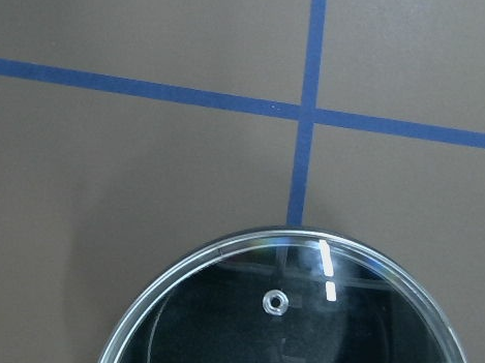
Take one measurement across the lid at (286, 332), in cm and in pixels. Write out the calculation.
Real size ≈ 15.7 cm
Opposite edges: (113, 332), (454, 332)
Apparent size = 454 - 113 = 341 px
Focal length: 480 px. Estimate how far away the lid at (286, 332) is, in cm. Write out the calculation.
Distance = focal length * real size / apparent size = 480 * 15.7 / 341 = 22.1 cm
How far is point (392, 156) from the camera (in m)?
0.316
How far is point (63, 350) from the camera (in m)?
0.291
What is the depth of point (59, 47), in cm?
29.8
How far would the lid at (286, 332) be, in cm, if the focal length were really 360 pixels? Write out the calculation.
Distance = focal length * real size / apparent size = 360 * 15.7 / 341 = 16.6 cm
